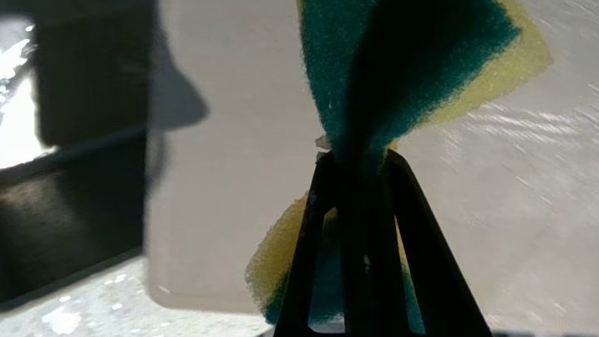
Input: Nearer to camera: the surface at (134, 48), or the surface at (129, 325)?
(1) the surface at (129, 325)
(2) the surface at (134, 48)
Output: 1
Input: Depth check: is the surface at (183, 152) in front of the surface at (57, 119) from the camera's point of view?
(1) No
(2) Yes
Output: 2
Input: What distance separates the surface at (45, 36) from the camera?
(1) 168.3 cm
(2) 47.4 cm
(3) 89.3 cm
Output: 2
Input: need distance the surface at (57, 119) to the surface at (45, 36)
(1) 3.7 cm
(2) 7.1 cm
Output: 2
